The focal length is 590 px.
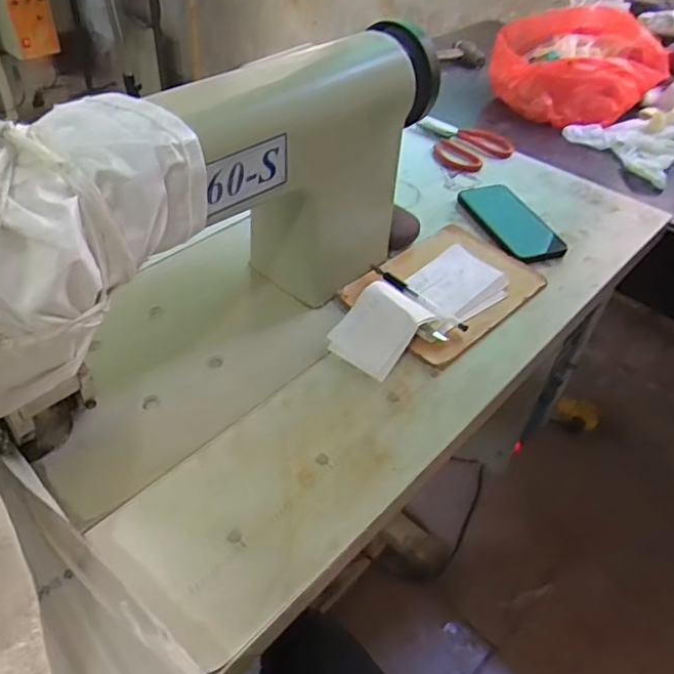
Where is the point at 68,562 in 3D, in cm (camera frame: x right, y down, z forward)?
(-19.0, 15.9, 41.1)

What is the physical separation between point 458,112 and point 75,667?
1055 millimetres

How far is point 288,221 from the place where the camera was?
0.59m

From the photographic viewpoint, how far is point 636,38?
1.05 meters

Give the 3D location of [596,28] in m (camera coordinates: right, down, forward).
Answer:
(0.448, -0.533, 1.047)

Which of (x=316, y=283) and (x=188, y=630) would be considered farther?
(x=316, y=283)

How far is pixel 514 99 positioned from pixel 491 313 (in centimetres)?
57.0

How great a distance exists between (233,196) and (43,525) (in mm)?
290

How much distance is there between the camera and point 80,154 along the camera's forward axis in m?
0.37

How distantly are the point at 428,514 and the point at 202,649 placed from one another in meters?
0.92

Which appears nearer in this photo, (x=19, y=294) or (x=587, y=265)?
(x=19, y=294)

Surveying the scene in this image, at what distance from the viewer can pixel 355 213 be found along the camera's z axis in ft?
2.25

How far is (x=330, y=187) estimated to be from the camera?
0.68m

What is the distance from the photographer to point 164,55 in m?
2.27

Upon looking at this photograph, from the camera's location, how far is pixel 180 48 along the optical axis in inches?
92.05

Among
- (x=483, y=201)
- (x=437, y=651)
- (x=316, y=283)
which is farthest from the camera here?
(x=437, y=651)

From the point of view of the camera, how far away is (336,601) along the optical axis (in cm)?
116.4

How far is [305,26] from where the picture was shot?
1.87 metres

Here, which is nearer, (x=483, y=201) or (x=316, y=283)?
(x=316, y=283)

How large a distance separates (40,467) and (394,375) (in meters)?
0.33

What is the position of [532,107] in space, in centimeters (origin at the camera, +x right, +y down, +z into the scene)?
(33.3, -39.3, 103.1)

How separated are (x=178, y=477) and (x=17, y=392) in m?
0.14

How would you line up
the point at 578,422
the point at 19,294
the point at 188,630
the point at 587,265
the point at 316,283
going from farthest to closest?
the point at 578,422
the point at 587,265
the point at 316,283
the point at 188,630
the point at 19,294
